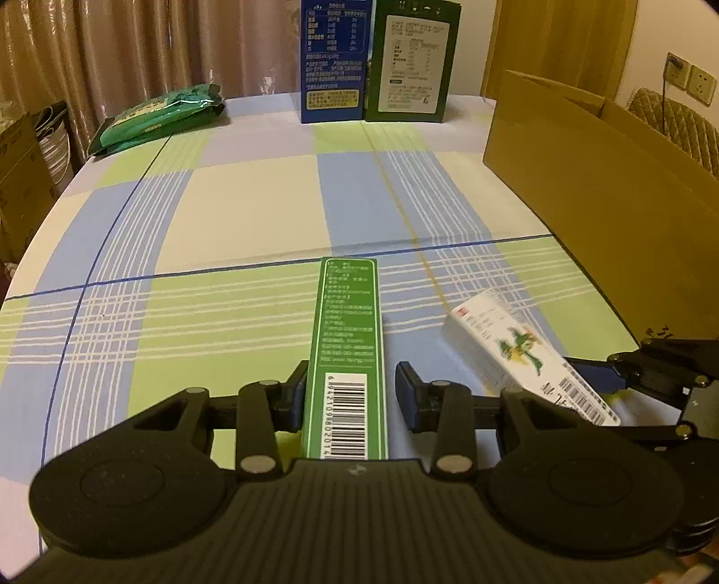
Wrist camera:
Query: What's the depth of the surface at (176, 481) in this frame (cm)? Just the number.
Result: 4.9
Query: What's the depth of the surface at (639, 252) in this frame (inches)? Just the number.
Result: 7.7
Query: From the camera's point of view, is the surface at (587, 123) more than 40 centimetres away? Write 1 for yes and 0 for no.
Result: 0
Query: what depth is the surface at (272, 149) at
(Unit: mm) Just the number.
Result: 376
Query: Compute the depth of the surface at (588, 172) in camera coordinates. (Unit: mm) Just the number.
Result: 232
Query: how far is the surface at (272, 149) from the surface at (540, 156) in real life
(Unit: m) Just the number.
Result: 0.305
